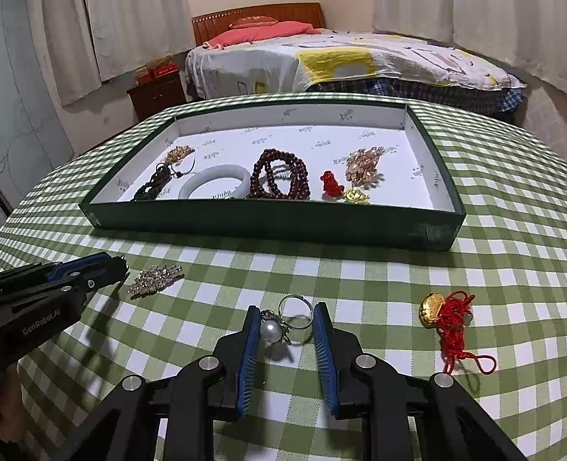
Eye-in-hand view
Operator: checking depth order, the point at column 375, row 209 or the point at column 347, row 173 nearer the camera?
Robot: The point at column 375, row 209.
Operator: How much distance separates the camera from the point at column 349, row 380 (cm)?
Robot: About 6.8cm.
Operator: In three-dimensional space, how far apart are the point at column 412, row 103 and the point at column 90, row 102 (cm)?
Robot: About 262.6cm.
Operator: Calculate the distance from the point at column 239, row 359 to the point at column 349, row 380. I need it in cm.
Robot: About 3.7cm.
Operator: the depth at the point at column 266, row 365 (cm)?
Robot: About 11.9cm.
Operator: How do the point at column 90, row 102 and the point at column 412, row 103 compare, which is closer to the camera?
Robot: The point at column 412, row 103.
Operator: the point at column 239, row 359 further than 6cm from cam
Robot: Yes.
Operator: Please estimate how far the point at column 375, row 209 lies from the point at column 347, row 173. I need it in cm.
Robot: About 8.8cm.
